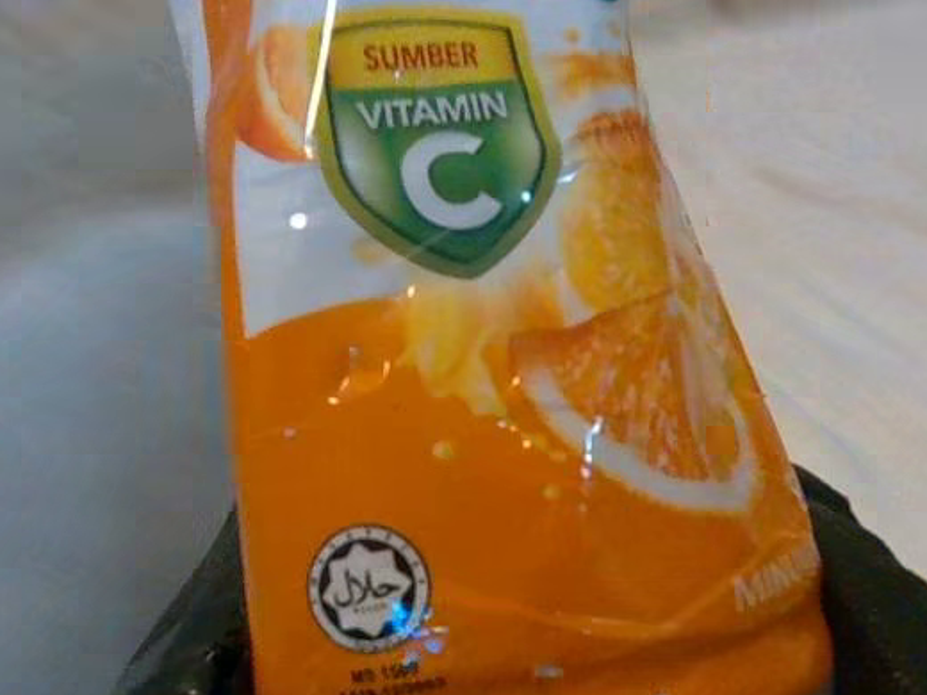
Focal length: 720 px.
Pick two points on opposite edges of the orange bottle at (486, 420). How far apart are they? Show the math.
Actual span ≈ 4.8 cm
Opposite edges: (234, 443), (761, 396)
Span in pixels = √((761 - 234)² + (443 - 396)²) = 529 px
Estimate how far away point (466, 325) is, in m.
0.061
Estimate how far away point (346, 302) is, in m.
0.060
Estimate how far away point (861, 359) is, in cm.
36.3
